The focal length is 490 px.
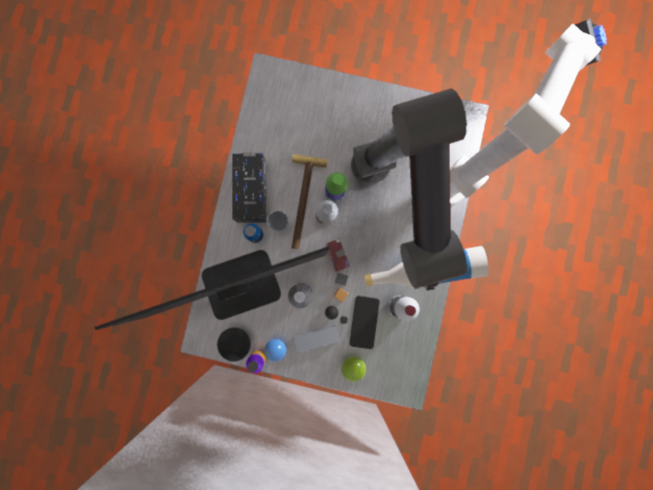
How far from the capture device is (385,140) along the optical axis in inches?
43.23

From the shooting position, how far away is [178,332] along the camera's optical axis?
91.50 inches

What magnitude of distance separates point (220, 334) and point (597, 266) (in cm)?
187.9

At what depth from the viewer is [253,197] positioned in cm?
144.0

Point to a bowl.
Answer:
(233, 344)

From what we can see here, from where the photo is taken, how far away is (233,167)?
1444 mm

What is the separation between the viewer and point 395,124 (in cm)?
90.2

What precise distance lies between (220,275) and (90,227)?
1183 mm

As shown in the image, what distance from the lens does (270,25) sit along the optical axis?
2435mm

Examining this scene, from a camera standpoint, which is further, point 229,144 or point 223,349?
point 229,144

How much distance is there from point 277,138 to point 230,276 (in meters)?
0.462

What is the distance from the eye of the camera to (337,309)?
4.914 feet

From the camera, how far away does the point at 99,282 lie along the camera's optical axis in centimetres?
232.7

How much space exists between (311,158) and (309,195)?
0.115 metres

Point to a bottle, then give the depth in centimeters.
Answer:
[403,308], 138.4 centimeters

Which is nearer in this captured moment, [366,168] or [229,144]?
[366,168]

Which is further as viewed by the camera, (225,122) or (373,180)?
(225,122)

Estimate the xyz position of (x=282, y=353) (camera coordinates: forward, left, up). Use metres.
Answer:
(1.455, 0.133, -0.324)

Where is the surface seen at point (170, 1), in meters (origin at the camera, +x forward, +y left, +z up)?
(2.428, 0.785, 1.225)
